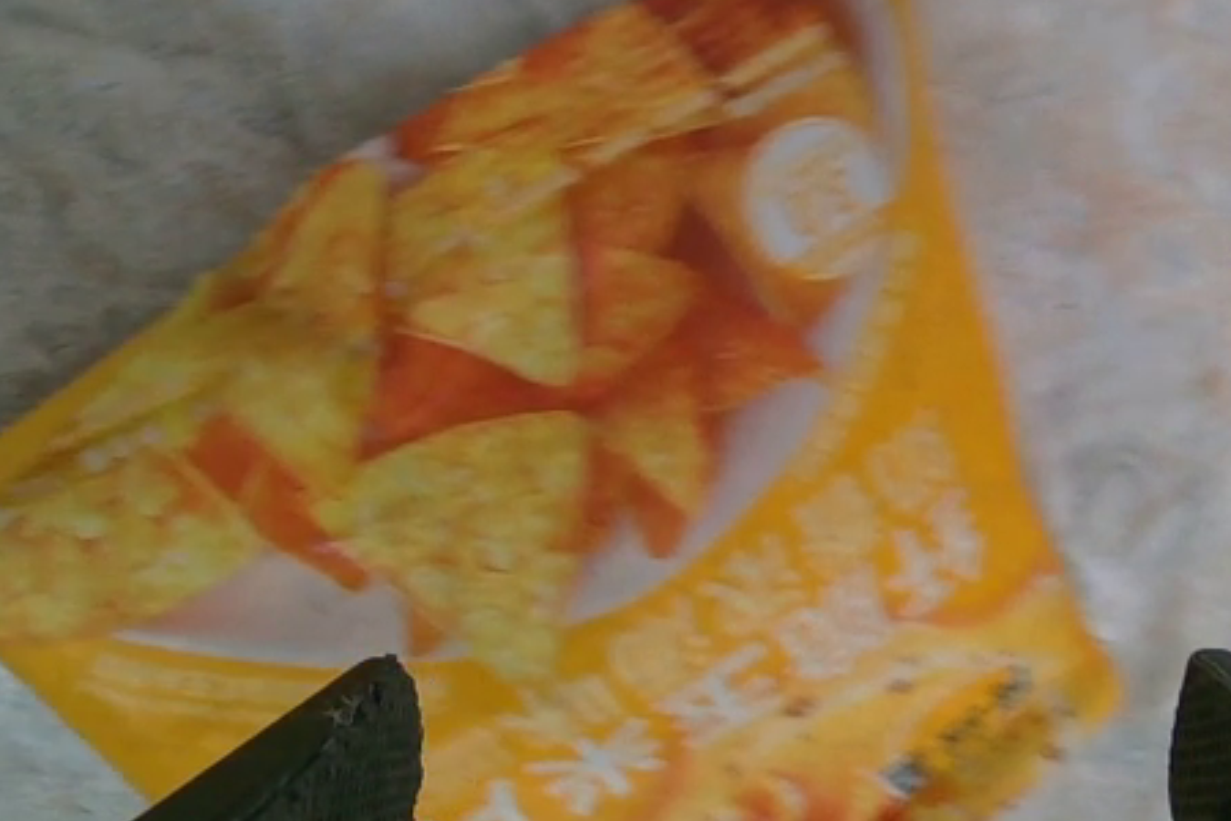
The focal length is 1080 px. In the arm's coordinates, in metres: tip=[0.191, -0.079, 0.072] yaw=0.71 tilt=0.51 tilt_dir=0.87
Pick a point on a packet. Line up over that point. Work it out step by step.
Packet: at (589, 403)
Where the gripper would land: (608, 479)
Gap right in the image ≈ -0.001 m
Gap up in the image ≈ 0.009 m
Image right, in the arm's axes = (cos(yaw), sin(yaw)) = (cos(0.71), sin(0.71)) = (0.758, 0.652)
Image up, in the arm's axes = (-sin(yaw), cos(yaw)) = (-0.652, 0.758)
Move = gap right × image right + gap up × image up = -0.001 × (0.758, 0.652) + 0.009 × (-0.652, 0.758) = (-0.007, 0.006) m
Target = tip + move = (0.191, -0.079) + (-0.007, 0.006) = (0.184, -0.073) m
Length of the move = √((-0.007)² + 0.006²) = 0.009 m
Lined up already (within 0.02 m)? 0.009 < 0.02, so yes
